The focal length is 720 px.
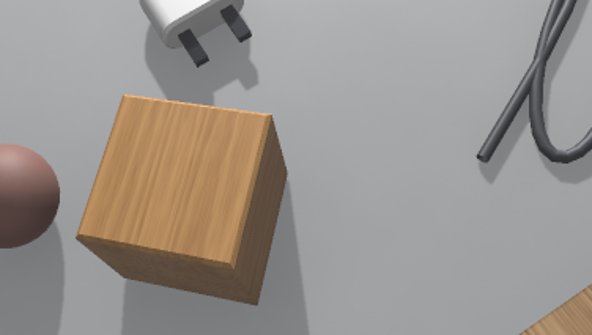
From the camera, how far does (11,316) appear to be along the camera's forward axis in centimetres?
28.6

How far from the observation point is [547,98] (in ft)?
0.992

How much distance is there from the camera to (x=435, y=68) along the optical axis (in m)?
0.313

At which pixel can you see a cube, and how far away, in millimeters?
(188, 197), 238 millimeters

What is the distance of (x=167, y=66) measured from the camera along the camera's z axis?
326 millimetres

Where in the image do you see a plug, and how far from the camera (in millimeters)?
(194,5), 314 millimeters

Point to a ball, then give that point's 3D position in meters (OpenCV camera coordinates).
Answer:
(5,195), at (-0.111, 0.011, 0.264)

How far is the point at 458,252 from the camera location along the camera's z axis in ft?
0.921

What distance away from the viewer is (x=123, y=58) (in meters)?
0.330

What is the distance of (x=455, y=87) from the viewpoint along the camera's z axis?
1.011 feet

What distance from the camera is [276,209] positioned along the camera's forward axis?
11.23 inches
